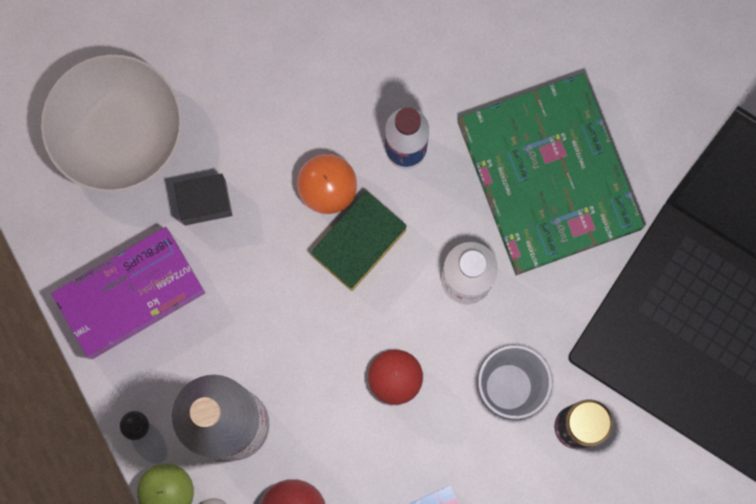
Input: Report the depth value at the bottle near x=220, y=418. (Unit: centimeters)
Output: ~162 cm
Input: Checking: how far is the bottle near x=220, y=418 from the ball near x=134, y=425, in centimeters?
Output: ~29 cm
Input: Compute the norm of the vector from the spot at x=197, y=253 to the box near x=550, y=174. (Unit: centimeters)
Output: ~44 cm
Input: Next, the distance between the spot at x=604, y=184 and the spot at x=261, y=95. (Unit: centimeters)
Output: ~44 cm
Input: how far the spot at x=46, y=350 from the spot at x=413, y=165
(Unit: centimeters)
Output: ~101 cm
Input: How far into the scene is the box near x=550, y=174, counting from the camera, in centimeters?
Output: ~192 cm
